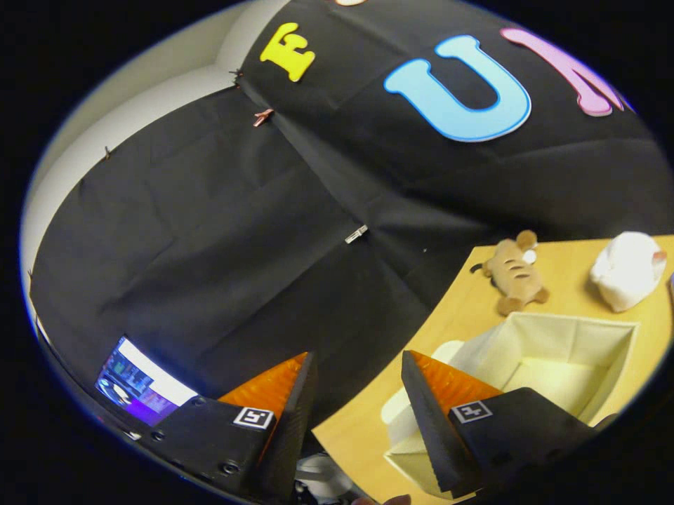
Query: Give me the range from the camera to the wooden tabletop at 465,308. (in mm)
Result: 498 millimeters
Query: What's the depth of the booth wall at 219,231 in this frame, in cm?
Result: 78.4 centimeters
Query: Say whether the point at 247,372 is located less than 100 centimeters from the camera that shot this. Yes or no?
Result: yes
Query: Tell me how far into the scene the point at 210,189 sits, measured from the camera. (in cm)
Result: 79.3 centimeters
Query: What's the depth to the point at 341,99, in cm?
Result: 61.0 centimeters
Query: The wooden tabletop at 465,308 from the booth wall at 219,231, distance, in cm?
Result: 85.3 centimeters
